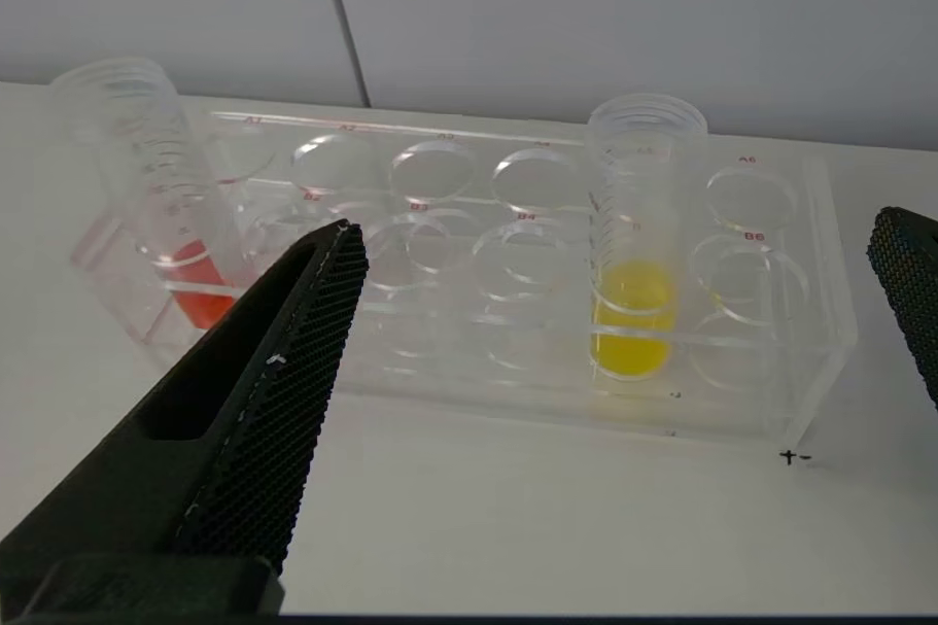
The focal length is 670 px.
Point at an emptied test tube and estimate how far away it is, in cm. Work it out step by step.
Pixel: (114, 96)
Edge pixels: (115, 212), (205, 160)
Apparent size = sqrt((205 - 115)**2 + (212 - 160)**2) = 104 px
Physical size ~ 3.0 cm
Distance from the camera = focal length * physical size / apparent size = 670 * 3.0 / 104 = 19.3 cm
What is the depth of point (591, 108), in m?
0.369
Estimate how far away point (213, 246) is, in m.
0.214
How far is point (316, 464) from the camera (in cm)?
23.9
